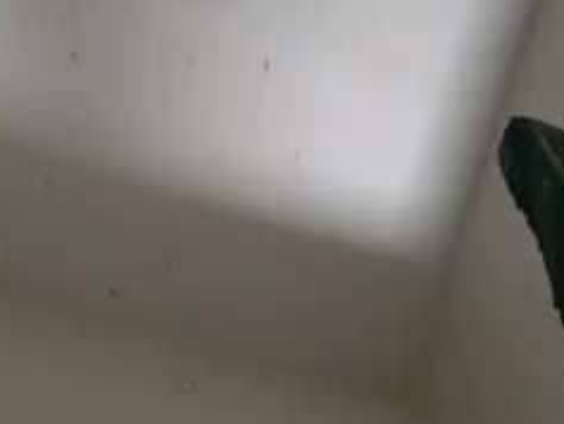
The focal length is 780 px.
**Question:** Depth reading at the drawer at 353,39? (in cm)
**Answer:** 32.8 centimetres

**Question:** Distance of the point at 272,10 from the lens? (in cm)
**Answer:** 31.8 centimetres

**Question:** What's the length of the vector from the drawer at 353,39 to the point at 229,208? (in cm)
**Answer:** 8.8 centimetres

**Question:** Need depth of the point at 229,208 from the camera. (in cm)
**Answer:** 33.1 centimetres

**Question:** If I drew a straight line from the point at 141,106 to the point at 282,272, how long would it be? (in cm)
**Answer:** 9.4 centimetres

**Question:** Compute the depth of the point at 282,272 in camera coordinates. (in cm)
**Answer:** 34.3 centimetres

